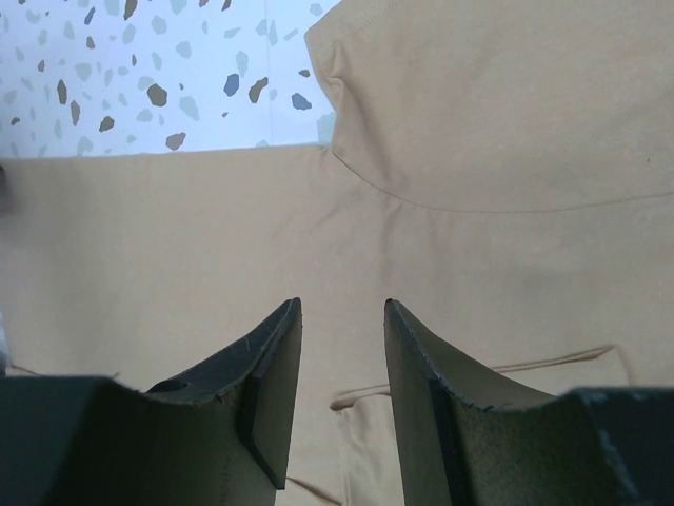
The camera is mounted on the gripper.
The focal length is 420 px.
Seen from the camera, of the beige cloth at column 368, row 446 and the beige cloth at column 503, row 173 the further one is the beige cloth at column 368, row 446.
